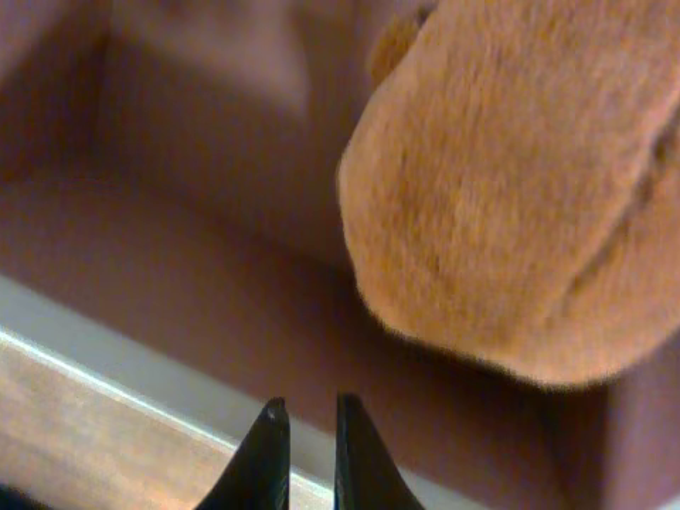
[INFO] the point at (x=258, y=325) distance to camera: 142 mm
[INFO] the point at (x=225, y=316)–the point at (x=258, y=325) distance: 11 mm
[INFO] the point at (x=225, y=316)-the point at (x=523, y=199) closer to camera: the point at (x=523, y=199)
[INFO] the point at (x=299, y=114) camera distance: 154 mm
[INFO] the point at (x=448, y=50) camera depth: 99 mm
